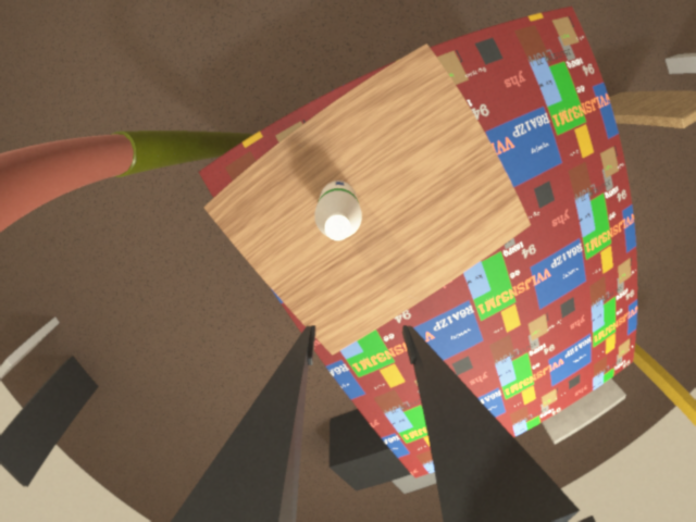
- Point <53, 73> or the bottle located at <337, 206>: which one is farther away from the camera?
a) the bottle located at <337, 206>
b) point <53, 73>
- b)
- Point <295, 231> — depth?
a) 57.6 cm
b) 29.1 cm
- a)
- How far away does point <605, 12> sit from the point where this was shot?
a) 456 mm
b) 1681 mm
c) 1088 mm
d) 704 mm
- c)
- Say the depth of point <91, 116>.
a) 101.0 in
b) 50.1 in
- b)
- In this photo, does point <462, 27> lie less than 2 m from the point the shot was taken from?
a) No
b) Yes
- b)
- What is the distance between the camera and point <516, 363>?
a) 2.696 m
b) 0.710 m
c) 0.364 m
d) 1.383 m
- b)
